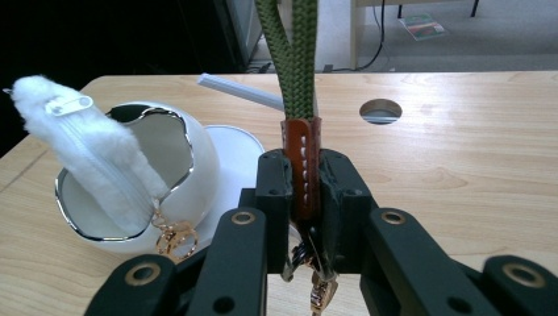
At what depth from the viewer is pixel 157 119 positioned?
0.772 ft

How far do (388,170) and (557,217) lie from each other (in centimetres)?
13.4

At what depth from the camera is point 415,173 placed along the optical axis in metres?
0.285

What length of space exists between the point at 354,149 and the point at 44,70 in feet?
3.983

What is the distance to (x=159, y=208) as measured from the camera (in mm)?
201

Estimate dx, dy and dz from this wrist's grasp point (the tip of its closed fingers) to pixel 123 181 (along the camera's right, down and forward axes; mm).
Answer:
(-105, 8, 65)

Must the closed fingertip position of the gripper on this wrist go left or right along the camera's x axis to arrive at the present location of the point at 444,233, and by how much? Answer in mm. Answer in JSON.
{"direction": "right", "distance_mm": 131}

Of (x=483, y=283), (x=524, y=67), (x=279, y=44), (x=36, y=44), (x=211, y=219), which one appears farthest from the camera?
(x=524, y=67)

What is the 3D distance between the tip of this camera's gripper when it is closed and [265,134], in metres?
0.255

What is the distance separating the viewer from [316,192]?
0.091 m

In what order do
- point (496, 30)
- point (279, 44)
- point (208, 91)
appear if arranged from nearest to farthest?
1. point (279, 44)
2. point (208, 91)
3. point (496, 30)

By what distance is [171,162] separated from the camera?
0.228 meters

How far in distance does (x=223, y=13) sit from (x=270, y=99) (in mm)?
1337

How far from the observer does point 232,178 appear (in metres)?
0.309

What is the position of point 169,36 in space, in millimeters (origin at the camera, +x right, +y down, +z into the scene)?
(-485, -540, 1265)

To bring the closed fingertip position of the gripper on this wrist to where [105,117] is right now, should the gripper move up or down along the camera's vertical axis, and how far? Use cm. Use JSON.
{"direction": "up", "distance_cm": 3.1}

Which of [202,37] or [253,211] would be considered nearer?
[253,211]

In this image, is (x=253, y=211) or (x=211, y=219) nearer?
(x=253, y=211)

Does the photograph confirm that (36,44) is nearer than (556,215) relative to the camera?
No

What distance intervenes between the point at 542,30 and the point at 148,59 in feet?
6.475

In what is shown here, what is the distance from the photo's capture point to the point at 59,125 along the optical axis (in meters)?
0.163

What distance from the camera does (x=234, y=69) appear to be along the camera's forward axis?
1.471 meters

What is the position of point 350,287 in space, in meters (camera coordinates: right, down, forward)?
(0.057, 0.103, 0.225)

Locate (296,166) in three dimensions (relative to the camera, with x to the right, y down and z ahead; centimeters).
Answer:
(0.6, 0.3, 9.1)

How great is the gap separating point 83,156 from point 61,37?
125.0 cm

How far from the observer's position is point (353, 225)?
0.076 m

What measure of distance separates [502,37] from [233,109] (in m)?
1.720
